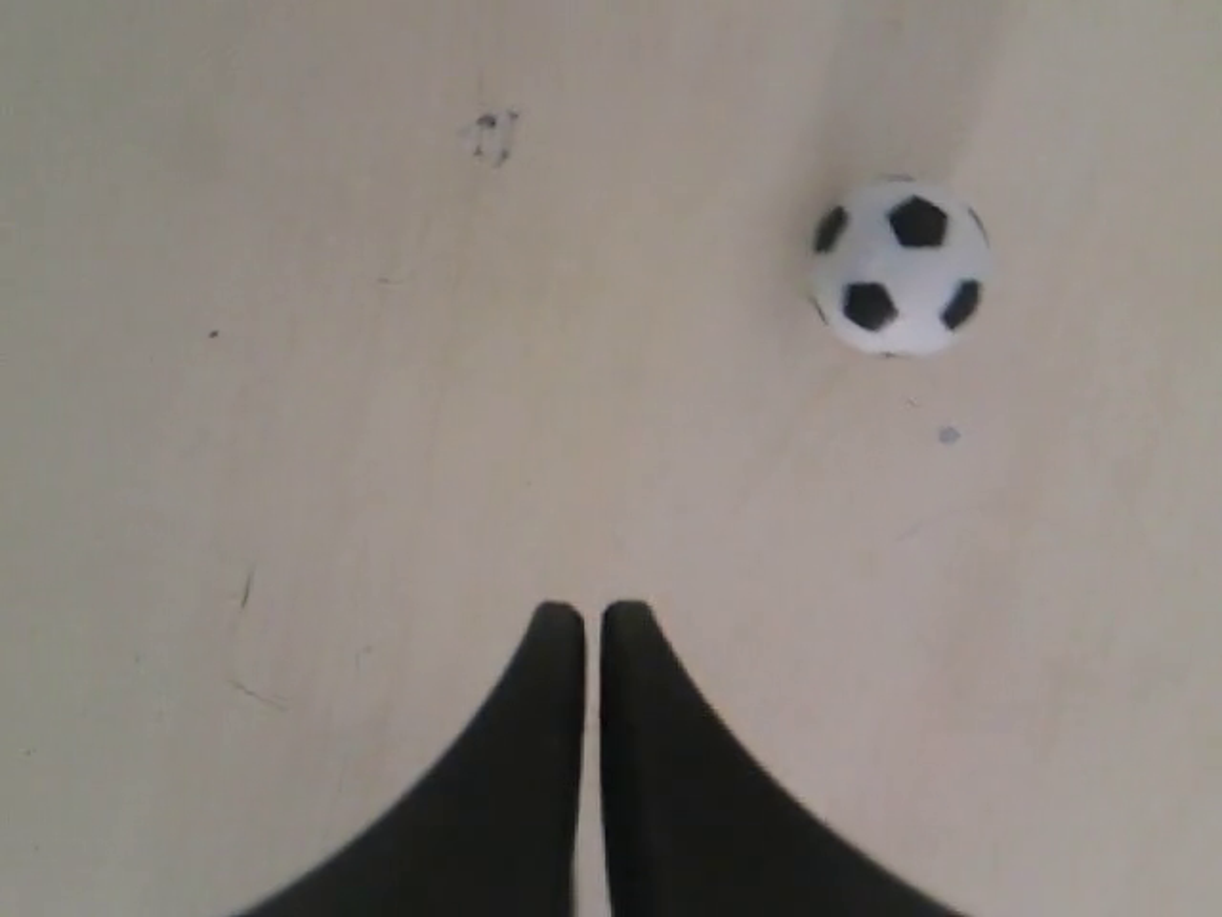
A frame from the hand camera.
Measure the width of the soccer ball from the image. Tell me briefly.
Around 3.2 cm, I'd say.

Guess how far the soccer ball is from the lens. Answer in a sentence.
The depth is 17.8 cm.

